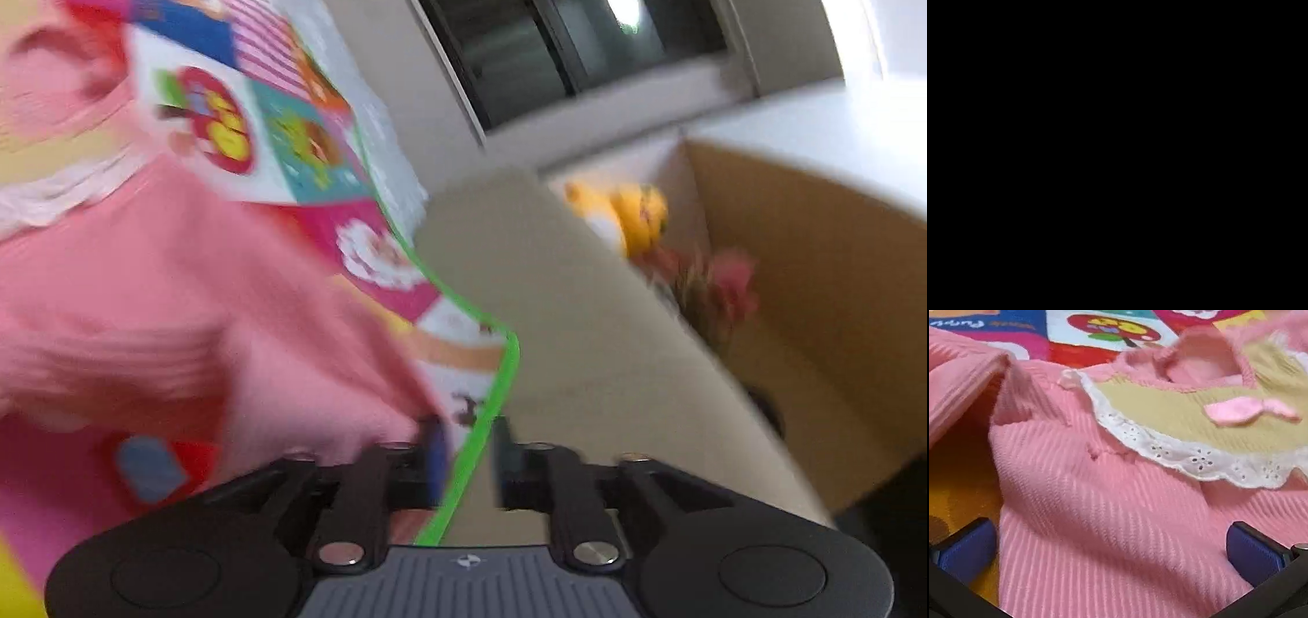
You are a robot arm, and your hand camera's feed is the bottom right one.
Estimate how far from the lens point (1261,565) is. [centimeters] Digits only. 11.0
Estimate how far from the lens point (931,553) is. [centimeters] Digits only. 9.2
Estimate how far from the lens point (1021,320) is. [centimeters] Digits only. 40.4
Estimate how far from the lens point (1245,573) is. [centimeters] Digits only. 12.1
Estimate how far from the lens point (1267,310) is. [centimeters] Digits only. 56.8
Estimate how far from the lens point (1281,551) is. [centimeters] Digits only. 10.3
Point (1267,310) and point (1119,586): distance, in centimeters? Digits only. 60.5
